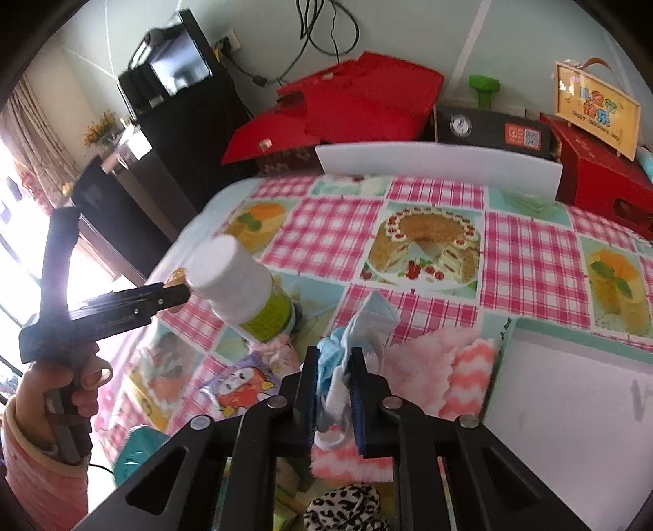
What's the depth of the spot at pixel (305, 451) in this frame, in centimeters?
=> Maybe 6.3cm.
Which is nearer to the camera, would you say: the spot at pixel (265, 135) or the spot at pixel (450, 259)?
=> The spot at pixel (450, 259) is closest.
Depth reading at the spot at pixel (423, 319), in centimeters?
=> Roughly 19.9cm from the viewpoint.
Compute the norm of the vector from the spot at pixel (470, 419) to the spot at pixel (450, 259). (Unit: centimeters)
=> Close to 18.6cm.
